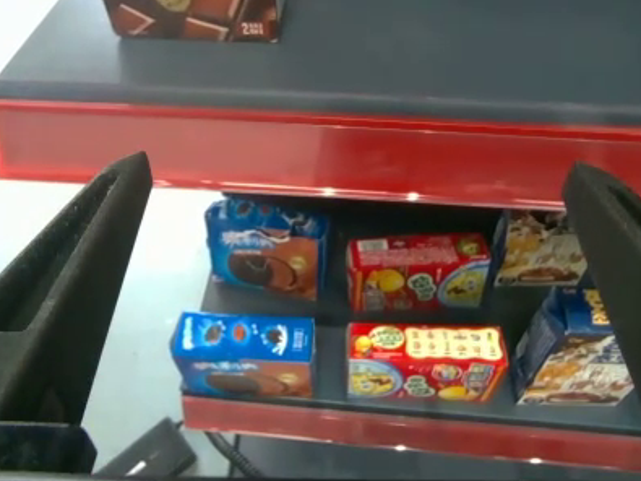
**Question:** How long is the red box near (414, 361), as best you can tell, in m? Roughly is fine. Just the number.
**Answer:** 0.15

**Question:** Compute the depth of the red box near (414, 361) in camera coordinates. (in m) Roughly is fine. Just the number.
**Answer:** 0.49

